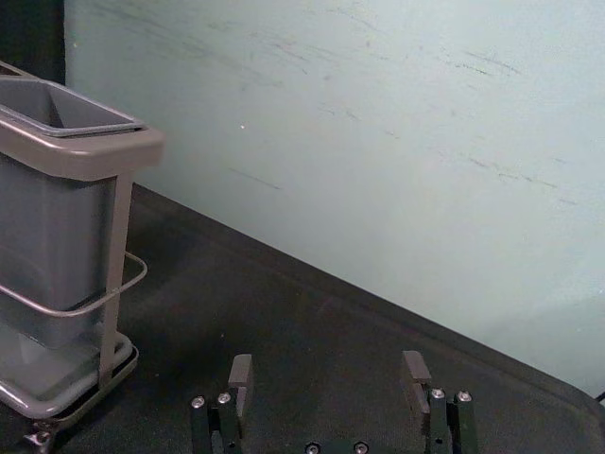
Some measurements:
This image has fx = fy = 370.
depth of the surface at (180, 71)
Give it in centimetres. Tell me briefly. -> Roughly 72.3 cm.
Estimate the camera's range to the surface at (469, 158). Give it in centimetres. Tell me briefly. -> Estimated at 61.7 cm.
Now determine: the surface at (155, 183) or the surface at (426, 47), which is farther from the camera? Tell me briefly. -> It would be the surface at (155, 183).
From the camera, how far is the surface at (263, 14)? Give it in centimetres. Tell me briefly. -> Its depth is about 63.9 cm.
How far from the camera would you say the surface at (257, 148) is? Give it in centimetres. Tell me briefly. -> Close to 73.2 cm.
